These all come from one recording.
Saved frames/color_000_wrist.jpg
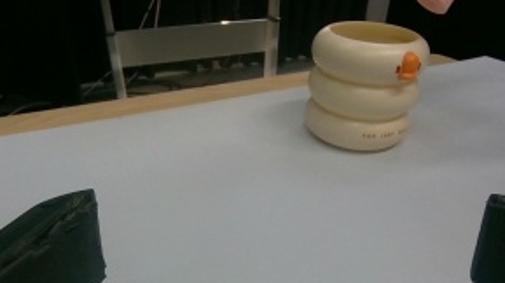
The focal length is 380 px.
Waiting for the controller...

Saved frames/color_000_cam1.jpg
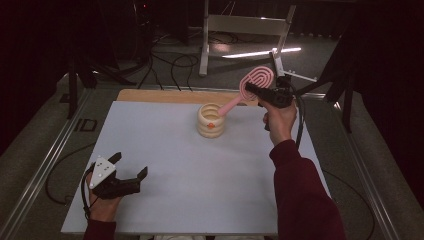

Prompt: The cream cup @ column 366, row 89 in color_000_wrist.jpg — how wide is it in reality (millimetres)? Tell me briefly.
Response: roughly 98 millimetres

